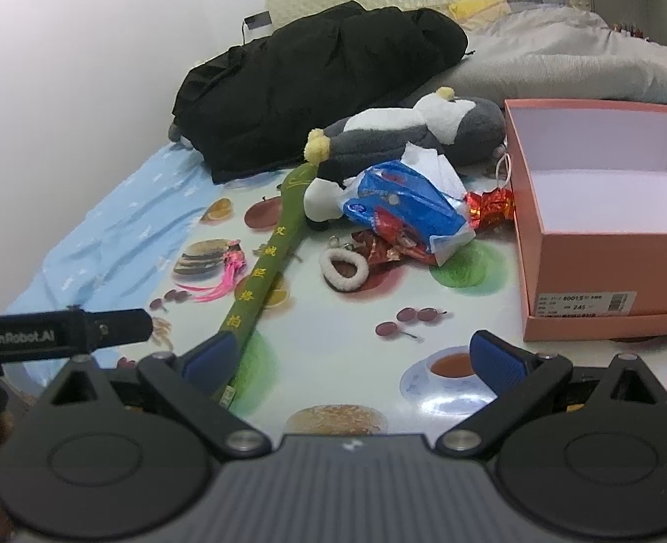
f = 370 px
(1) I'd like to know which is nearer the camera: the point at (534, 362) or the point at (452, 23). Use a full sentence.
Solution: From the camera's viewpoint, the closer of the point at (534, 362) and the point at (452, 23) is the point at (534, 362).
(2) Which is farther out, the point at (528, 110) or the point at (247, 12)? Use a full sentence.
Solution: Ranking the point at (528, 110) and the point at (247, 12) by depth, the farther comes out as the point at (247, 12).
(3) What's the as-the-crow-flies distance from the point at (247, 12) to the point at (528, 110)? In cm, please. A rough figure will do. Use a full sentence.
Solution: The distance separating the point at (247, 12) and the point at (528, 110) is roughly 208cm.
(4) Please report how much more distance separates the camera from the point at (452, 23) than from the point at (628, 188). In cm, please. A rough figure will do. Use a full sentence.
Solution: Relative to the camera, the point at (452, 23) is deeper than the point at (628, 188) by 19cm.
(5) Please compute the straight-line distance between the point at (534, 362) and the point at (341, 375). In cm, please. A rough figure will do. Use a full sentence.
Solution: The real-world distance between the point at (534, 362) and the point at (341, 375) is approximately 26cm.
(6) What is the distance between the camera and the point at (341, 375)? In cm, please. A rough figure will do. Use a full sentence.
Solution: The camera depth at the point at (341, 375) is 33cm.
